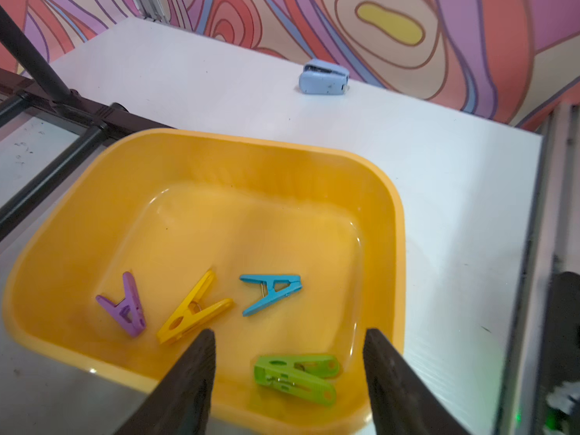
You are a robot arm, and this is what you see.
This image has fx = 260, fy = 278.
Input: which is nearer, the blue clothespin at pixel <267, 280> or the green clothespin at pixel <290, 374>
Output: the green clothespin
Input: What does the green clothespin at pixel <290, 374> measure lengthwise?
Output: around 4.4 cm
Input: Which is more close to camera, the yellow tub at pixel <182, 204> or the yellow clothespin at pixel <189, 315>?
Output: the yellow clothespin
